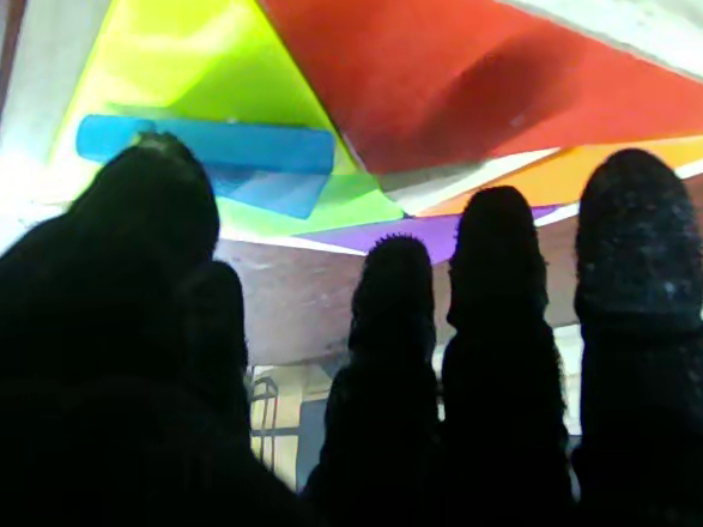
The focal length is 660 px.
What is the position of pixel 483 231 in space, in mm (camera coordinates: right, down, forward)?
(27, -7, 132)

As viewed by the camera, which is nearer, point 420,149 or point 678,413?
point 678,413

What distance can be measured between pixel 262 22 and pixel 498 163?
0.073m

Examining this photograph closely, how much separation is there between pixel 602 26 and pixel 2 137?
0.392 feet

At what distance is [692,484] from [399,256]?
71mm

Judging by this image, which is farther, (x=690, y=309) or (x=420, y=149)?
(x=420, y=149)

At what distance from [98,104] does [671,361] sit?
106mm

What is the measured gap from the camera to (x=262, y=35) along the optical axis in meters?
0.100

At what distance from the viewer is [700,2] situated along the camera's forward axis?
10.8 cm

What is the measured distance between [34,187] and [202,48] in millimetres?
82

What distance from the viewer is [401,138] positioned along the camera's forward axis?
0.136m

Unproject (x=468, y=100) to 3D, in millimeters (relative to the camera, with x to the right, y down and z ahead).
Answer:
(22, -31, 122)

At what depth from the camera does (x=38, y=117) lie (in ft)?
0.412

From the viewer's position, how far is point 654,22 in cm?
10.5

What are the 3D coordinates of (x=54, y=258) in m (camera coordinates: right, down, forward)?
(-0.034, -0.001, 0.074)

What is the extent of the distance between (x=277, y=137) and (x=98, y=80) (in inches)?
1.37

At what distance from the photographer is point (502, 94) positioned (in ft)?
0.396

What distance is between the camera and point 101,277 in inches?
2.85

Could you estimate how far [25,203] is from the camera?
0.172m

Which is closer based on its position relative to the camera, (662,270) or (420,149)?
(662,270)

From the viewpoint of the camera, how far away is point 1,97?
126 mm
